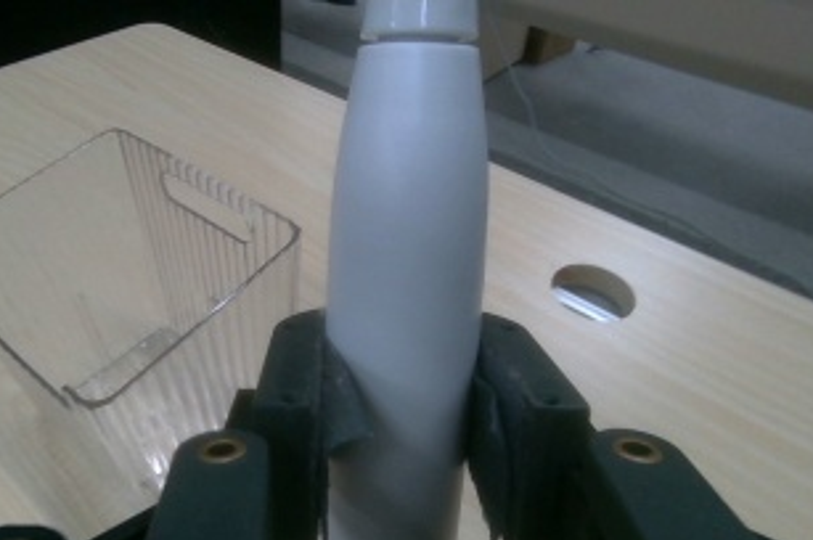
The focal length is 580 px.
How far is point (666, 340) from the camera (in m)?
0.325
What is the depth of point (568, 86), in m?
1.936
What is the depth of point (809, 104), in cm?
120.8
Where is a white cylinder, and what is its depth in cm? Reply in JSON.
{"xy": [409, 183], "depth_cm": 7.8}
